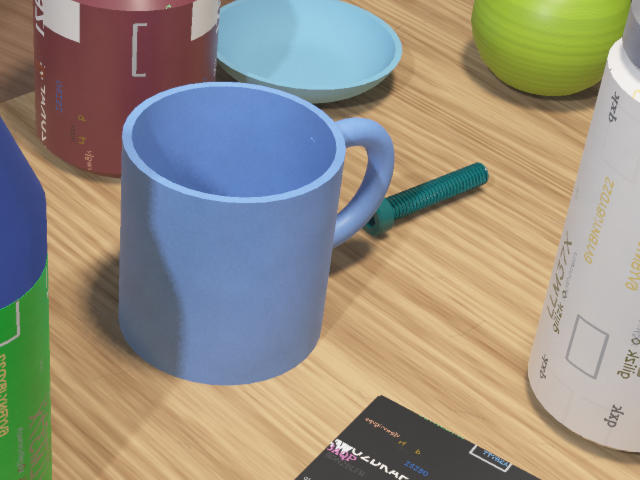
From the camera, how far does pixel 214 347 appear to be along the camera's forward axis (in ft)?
1.456

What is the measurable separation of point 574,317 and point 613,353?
17 mm

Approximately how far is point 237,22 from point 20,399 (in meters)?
0.321

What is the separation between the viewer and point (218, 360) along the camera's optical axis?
1.467 feet

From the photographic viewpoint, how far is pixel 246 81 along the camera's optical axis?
0.586 m

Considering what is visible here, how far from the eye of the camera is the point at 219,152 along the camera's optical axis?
0.480 metres

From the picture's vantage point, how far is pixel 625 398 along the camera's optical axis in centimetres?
42.8

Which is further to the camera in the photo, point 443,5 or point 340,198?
point 443,5

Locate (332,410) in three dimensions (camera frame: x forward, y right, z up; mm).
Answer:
(450, 4, -57)

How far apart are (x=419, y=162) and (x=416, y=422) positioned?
0.643ft

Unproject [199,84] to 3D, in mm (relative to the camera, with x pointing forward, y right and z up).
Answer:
(464, -41, 53)

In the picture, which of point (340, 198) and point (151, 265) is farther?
point (340, 198)

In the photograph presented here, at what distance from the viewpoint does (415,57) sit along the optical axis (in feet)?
2.142

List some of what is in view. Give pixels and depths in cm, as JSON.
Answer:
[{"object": "bolt", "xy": [425, 196], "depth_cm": 53.8}]

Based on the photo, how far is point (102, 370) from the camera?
454mm

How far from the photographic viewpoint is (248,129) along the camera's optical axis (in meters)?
0.475

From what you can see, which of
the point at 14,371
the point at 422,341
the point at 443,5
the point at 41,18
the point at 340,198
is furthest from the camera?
the point at 443,5

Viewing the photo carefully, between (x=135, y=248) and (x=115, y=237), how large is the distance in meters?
0.078
